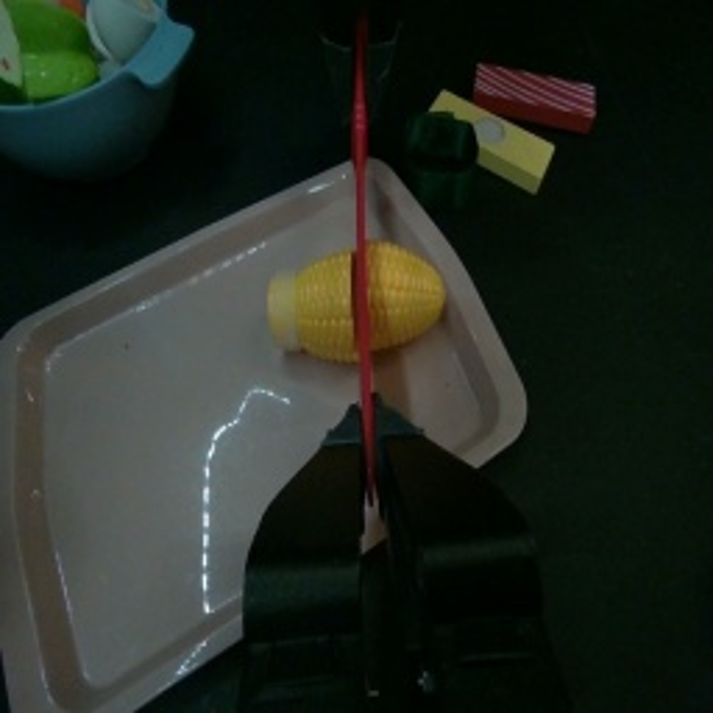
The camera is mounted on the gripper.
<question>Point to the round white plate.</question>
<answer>I'd need a view that shows the round white plate, and this one doesn't.</answer>
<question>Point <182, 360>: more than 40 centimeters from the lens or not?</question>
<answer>no</answer>
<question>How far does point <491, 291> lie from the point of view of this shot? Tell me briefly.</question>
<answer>Measured from the camera, point <491, 291> is 19.6 centimeters away.</answer>
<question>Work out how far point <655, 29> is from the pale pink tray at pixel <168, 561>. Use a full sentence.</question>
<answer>The vector from point <655, 29> to the pale pink tray at pixel <168, 561> has a length of 34.6 centimeters.</answer>
